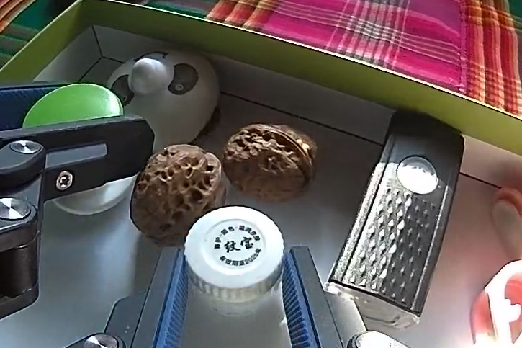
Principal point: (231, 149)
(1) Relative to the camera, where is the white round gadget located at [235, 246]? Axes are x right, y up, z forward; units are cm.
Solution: 0.1, -2.5, 11.5
